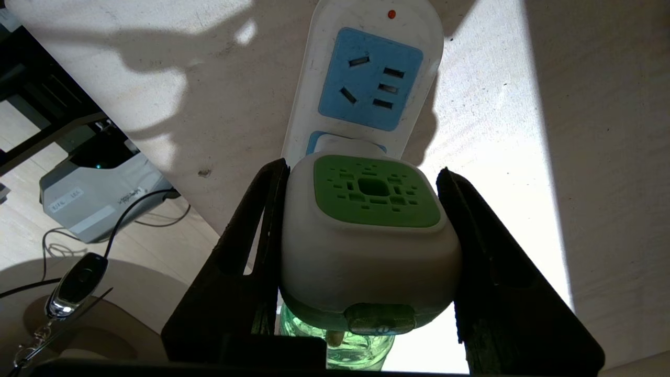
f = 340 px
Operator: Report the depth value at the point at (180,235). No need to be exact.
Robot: 1237 millimetres.
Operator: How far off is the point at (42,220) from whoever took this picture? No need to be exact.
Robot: 1157 millimetres.
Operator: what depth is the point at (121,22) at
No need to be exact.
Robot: 145 millimetres.
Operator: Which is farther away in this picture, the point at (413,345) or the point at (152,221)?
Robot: The point at (152,221).
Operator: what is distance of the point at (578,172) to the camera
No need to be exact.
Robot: 203 millimetres.
